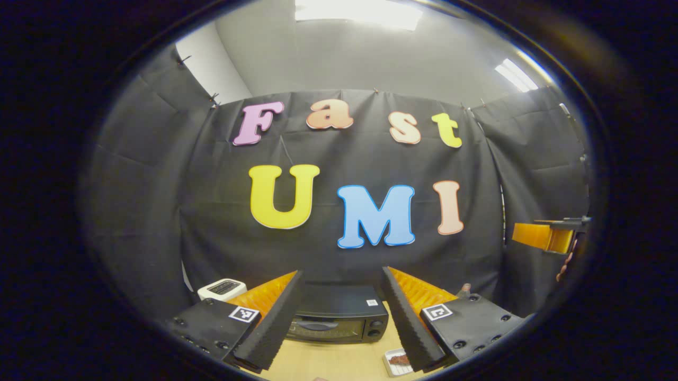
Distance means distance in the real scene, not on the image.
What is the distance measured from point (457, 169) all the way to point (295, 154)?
0.911 m

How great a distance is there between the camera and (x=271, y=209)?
73.1 centimetres

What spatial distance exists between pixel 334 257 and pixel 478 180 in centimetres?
95.7

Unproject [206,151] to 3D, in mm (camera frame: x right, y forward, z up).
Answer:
(-820, 774, 303)

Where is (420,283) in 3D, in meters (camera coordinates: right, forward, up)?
(0.060, 0.100, -0.076)

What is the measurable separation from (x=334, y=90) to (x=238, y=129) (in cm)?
66.6

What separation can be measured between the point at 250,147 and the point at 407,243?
97.9cm

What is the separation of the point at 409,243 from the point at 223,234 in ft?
3.026

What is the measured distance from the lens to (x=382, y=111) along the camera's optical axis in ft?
2.834

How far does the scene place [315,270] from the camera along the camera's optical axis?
695mm

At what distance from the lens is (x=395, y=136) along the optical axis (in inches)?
32.81

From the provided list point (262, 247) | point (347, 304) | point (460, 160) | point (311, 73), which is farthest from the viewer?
point (311, 73)

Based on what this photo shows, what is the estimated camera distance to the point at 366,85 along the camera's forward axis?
1.923m

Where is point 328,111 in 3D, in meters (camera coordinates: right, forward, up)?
(-0.066, 0.857, 0.536)

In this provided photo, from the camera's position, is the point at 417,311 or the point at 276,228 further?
the point at 276,228

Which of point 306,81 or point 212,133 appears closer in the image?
point 212,133

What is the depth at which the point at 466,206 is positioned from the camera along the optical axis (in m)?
0.754

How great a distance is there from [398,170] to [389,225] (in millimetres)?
306

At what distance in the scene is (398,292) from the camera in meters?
0.093

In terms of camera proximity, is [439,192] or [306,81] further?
[306,81]

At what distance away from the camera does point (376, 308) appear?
38.7cm

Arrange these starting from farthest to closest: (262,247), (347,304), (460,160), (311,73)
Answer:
1. (311,73)
2. (460,160)
3. (262,247)
4. (347,304)

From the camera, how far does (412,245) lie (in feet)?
2.365
